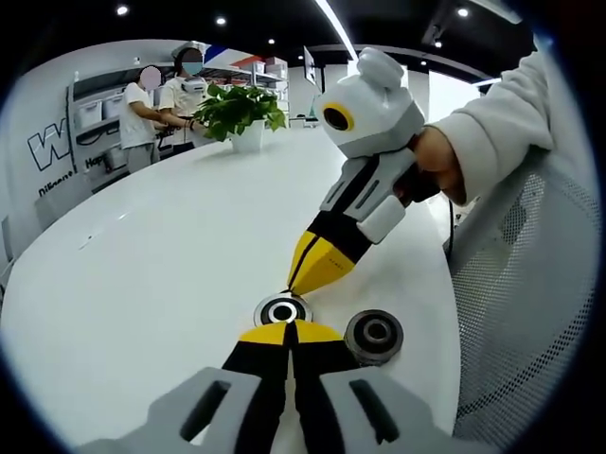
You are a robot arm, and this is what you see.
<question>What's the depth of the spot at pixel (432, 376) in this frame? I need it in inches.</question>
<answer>3.5in</answer>
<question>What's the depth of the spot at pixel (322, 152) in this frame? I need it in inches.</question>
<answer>26.0in</answer>
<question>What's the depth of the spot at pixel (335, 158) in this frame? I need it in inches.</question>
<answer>22.7in</answer>
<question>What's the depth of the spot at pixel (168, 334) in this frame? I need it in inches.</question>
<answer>5.0in</answer>
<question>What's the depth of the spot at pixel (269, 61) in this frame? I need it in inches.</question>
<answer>122.3in</answer>
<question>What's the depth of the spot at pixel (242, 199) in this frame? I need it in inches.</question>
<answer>13.6in</answer>
